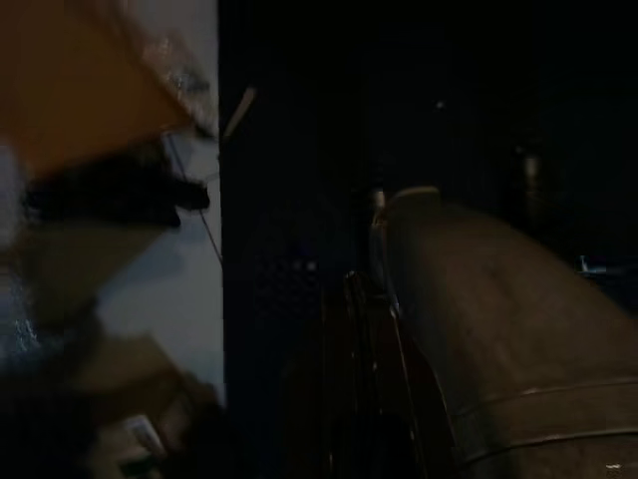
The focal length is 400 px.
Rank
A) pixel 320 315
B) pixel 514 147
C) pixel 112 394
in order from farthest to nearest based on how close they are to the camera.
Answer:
pixel 112 394, pixel 514 147, pixel 320 315

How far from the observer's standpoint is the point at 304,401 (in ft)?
0.236

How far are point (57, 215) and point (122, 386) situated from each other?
1.775 ft

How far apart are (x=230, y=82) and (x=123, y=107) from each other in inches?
6.87

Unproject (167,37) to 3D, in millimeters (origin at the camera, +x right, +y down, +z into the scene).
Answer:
(-220, -299, 587)

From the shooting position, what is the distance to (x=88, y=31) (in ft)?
1.565

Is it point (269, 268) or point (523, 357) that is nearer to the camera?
point (523, 357)

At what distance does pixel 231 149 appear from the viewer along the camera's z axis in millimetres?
600

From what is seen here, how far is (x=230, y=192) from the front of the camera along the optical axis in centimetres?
61.9

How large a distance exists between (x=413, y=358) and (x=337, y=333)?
0.016m

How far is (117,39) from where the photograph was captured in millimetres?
508

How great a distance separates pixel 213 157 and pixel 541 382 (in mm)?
617

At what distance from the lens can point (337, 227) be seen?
0.623 m

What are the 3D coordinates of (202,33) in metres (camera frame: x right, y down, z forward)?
(-0.169, -0.306, 0.588)

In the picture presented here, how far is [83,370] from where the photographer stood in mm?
783

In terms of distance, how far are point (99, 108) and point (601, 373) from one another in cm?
47.3

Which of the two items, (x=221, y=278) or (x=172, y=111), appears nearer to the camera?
(x=172, y=111)

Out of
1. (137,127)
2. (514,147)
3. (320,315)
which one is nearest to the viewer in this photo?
(320,315)

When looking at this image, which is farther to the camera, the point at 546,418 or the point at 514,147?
the point at 514,147

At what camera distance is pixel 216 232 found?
0.666m

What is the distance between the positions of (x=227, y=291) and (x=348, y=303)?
1.941 feet

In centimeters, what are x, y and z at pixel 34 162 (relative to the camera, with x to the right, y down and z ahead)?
(-23.4, -6.5, 32.8)

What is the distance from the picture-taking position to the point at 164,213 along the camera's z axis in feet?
1.410
